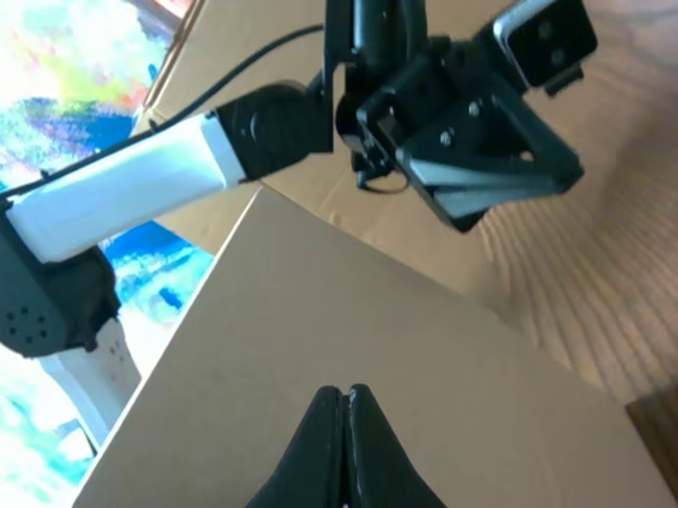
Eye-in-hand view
How far into the scene is the point at x=6, y=218, counting from the camera? Tell me briefly. -> The depth is 33.6 cm.
Which is nearer in depth, the point at x=158, y=43 or the point at x=194, y=278? Tell me briefly. -> The point at x=158, y=43 is nearer the lens.
How far away from the viewer does the point at x=519, y=439 sit? Tell me briefly. -> Roughly 16.8 cm from the viewpoint.
Please tell me whether the point at x=216, y=141 or the point at x=486, y=171 is farther from the camera. Tell me briefly. -> The point at x=216, y=141, I'd say.
Less than 12 cm between the lens and the point at x=629, y=411? Yes or no? -> No.
Any idea how far the point at x=6, y=218 is from the point at x=216, y=141? Tell me briefly. -> Around 17.1 cm, point to point.
